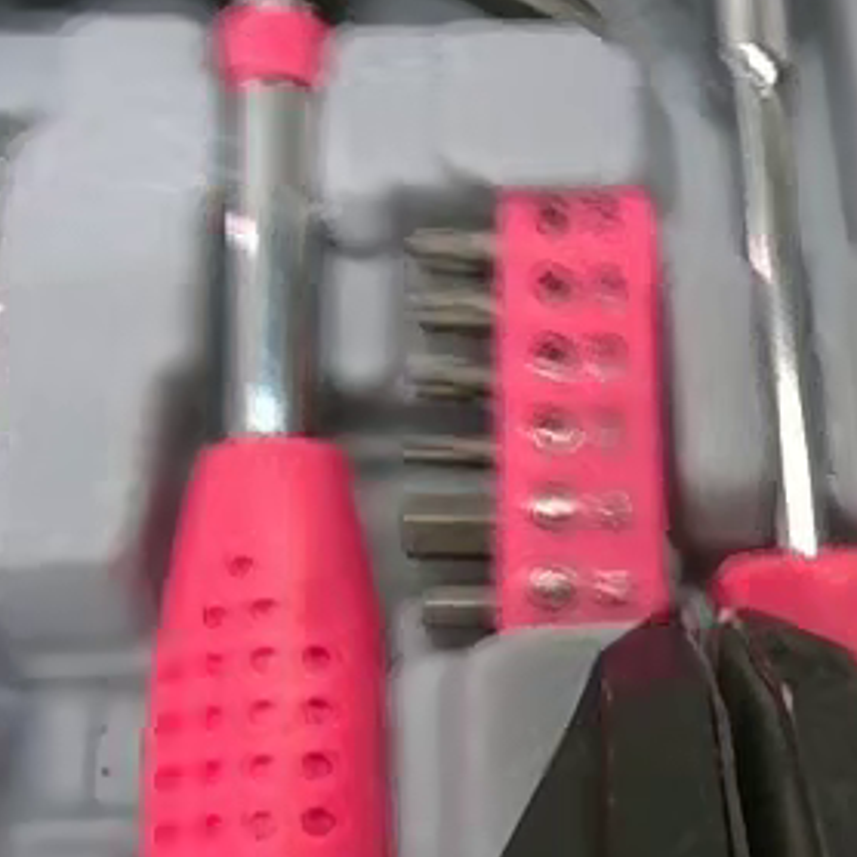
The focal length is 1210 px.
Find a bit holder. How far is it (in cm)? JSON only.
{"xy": [562, 411], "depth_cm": 11.8}
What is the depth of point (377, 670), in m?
0.11
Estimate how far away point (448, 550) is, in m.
0.12
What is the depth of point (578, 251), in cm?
12.4
